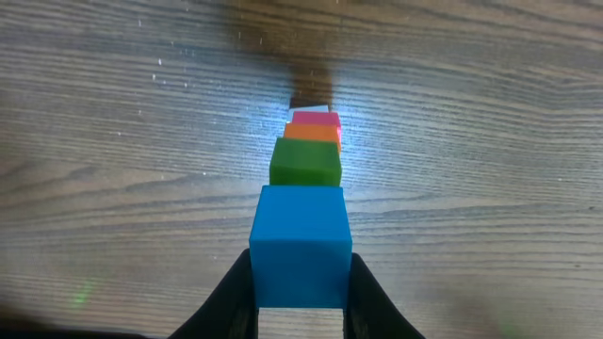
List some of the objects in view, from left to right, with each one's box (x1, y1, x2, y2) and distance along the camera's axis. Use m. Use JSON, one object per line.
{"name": "green block", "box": [269, 137, 342, 186], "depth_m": 0.114}
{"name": "orange block", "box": [284, 123, 341, 153], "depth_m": 0.143}
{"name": "pink block", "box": [291, 111, 341, 141], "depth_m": 0.170}

